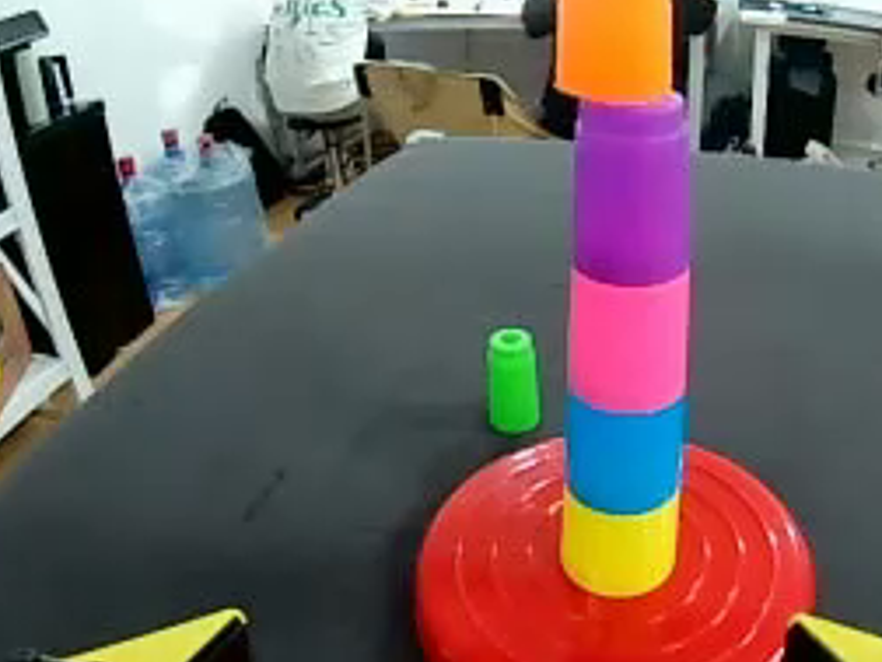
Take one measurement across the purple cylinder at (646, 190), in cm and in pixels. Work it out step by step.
Real span ≈ 3.2 cm
Endpoints: (575, 190), (687, 190)
Apparent span = 687 − 575 = 112 px
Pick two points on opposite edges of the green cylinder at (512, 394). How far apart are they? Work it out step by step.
Real span ≈ 5.7 cm
Endpoints: (512, 331), (512, 432)
Apparent span = 432 − 331 = 101 px
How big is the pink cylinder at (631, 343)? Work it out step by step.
Real span ≈ 3.6 cm
Endpoints: (568, 342), (683, 345)
Apparent span = √((683 − 568)² + (345 − 342)²) = 115 px
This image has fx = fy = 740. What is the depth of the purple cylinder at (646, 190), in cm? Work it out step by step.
Depth = focal length × real span ÷ apparent span = 740 × 3.2 ÷ 112 = 21.1 cm
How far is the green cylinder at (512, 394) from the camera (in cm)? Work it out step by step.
Depth = focal length × real span ÷ apparent span = 740 × 5.7 ÷ 101 = 41.8 cm
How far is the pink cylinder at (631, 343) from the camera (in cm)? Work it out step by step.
Depth = focal length × real span ÷ apparent span = 740 × 3.6 ÷ 115 = 23.2 cm
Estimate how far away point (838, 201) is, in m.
0.709
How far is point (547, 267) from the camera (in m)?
0.583
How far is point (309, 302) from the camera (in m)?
0.550
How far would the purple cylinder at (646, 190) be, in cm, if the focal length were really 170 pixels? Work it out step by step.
Depth = focal length × real span ÷ apparent span = 170 × 3.2 ÷ 112 = 4.9 cm
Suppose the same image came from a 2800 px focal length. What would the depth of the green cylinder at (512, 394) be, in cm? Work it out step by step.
Depth = focal length × real span ÷ apparent span = 2800 × 5.7 ÷ 101 = 158.0 cm
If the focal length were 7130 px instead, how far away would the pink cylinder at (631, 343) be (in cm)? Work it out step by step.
Depth = focal length × real span ÷ apparent span = 7130 × 3.6 ÷ 115 = 223.2 cm
